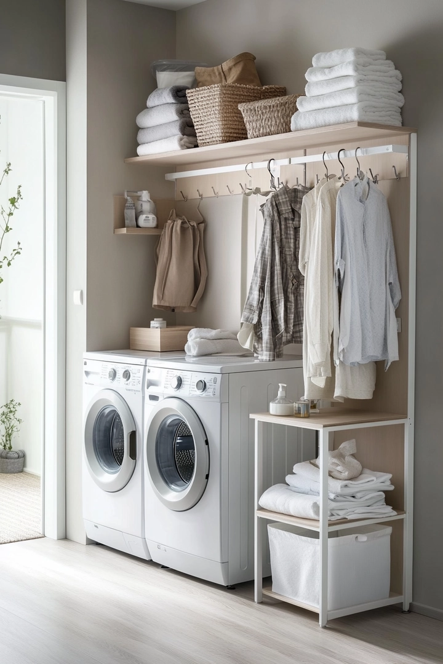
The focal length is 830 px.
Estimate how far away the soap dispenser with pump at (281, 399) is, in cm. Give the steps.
Endpoints: (281, 383), (281, 416)
True size: about 12.8 cm
Size in pixels = 416 - 383 = 33 px
Depth = focal length * true size / size in pixels = 830 * 12.8 / 33 = 321.9 cm
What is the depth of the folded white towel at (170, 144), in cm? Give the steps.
Endpoints: (136, 149), (197, 140)
True size: about 28.8 cm
Size in pixels = sqrt((197 - 136)^2 + (149 - 140)^2) = 62 px
Depth = focal length * true size / size in pixels = 830 * 28.8 / 62 = 385.5 cm
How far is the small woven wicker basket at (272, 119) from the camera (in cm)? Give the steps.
Endpoints: (238, 107), (298, 97)
True size: about 25.1 cm
Size in pixels = sqrt((298 - 238)^2 + (107 - 97)^2) = 61 px
Depth = focal length * true size / size in pixels = 830 * 25.1 / 61 = 341.5 cm
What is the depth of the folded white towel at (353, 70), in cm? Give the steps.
Endpoints: (305, 73), (399, 71)
True size: about 34.7 cm
Size in pixels = sqrt((399 - 305)^2 + (73 - 71)^2) = 94 px
Depth = focal length * true size / size in pixels = 830 * 34.7 / 94 = 306.4 cm
